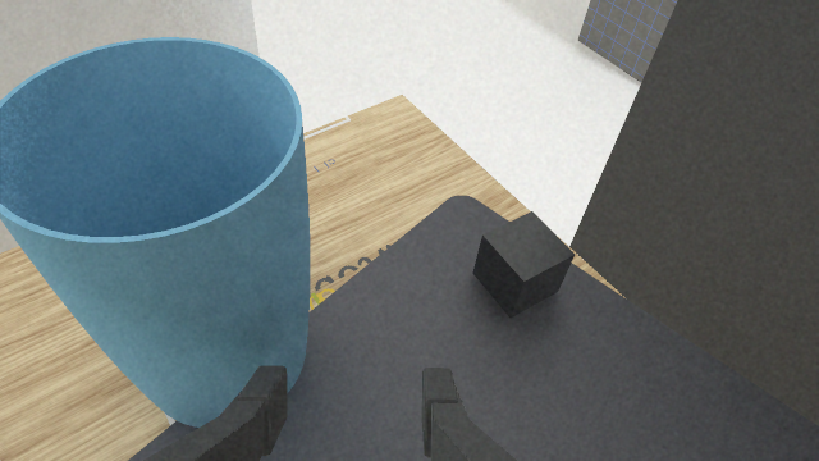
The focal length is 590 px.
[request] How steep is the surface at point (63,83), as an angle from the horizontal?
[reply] 90°
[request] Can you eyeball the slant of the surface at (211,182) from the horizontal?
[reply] 87°
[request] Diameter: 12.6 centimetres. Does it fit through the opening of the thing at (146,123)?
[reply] no
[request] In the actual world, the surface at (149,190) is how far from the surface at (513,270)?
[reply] 13.5 centimetres
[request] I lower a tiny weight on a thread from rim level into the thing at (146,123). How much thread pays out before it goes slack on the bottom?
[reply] 11.1 centimetres
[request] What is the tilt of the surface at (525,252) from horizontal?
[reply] 0°
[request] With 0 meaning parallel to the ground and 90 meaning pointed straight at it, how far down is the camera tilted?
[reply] 50°
